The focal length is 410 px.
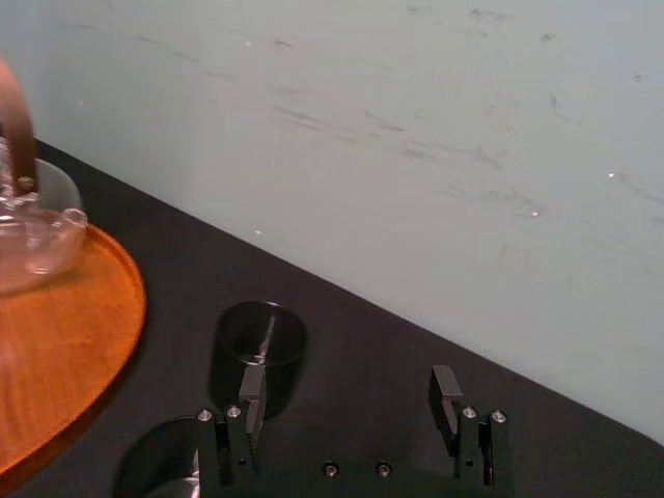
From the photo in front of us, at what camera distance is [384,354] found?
38.4cm

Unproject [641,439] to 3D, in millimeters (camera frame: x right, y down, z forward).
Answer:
(282, 169, 372)

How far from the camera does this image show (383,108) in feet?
1.246

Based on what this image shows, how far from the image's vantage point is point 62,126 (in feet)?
1.834

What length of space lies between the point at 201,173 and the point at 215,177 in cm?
2.0

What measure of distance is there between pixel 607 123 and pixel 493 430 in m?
0.283

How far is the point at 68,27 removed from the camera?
1.622ft

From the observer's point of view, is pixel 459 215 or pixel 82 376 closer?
pixel 82 376

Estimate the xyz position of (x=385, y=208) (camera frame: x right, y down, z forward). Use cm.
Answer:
(5.1, -4.8, 41.4)

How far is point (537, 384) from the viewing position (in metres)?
0.402

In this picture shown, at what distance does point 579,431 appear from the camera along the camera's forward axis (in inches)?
14.27

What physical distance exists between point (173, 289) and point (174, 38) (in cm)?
27.6

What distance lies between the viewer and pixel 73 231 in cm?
30.1

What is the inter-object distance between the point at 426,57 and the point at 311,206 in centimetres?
18.5

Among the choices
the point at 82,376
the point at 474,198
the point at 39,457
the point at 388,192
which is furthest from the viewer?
the point at 388,192

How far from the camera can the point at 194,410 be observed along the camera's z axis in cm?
28.4

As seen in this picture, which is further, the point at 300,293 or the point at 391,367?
the point at 300,293

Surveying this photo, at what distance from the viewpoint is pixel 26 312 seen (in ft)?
1.029

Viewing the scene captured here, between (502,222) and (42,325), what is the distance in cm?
39.1

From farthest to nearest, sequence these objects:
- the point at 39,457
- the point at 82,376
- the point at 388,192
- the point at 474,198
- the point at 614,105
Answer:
1. the point at 388,192
2. the point at 474,198
3. the point at 614,105
4. the point at 82,376
5. the point at 39,457

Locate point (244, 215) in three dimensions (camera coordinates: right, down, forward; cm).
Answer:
(-10.8, -4.8, 48.8)

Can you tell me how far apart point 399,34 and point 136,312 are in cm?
32.7

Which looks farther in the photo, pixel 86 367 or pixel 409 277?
pixel 409 277
